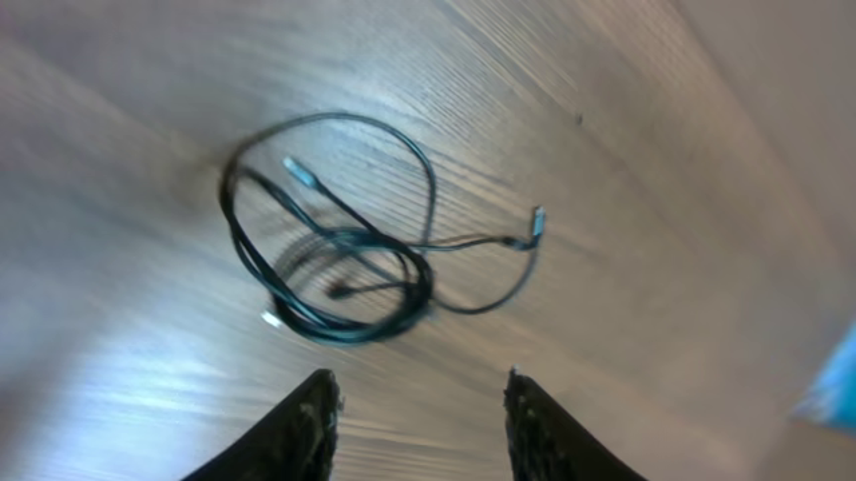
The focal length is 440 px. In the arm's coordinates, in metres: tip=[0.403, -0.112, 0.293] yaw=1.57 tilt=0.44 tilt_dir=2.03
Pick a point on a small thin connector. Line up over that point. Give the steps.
Small thin connector: pixel (296, 167)
Going straight down, the gripper lands at: (289, 192)
Error right in the image: about 0.007 m
Error up in the image: about 0.020 m
Image right, in the arm's axes = (cos(yaw), sin(yaw)) = (cos(1.57), sin(1.57)) = (0.001, 1.000)
Image up, in the arm's axes = (-sin(yaw), cos(yaw)) = (-1.000, 0.001)
Move = error right * image right + error up * image up = 0.007 * (0.001, 1.000) + 0.020 * (-1.000, 0.001) = (-0.020, 0.007) m
Target = tip + move = (0.403, -0.112) + (-0.020, 0.007) = (0.383, -0.105) m
Length of the move = sqrt((-0.020)^2 + 0.007^2) = 0.021 m
Lined up before moving (within 0.02 m)? 0.021 >= 0.02, so no
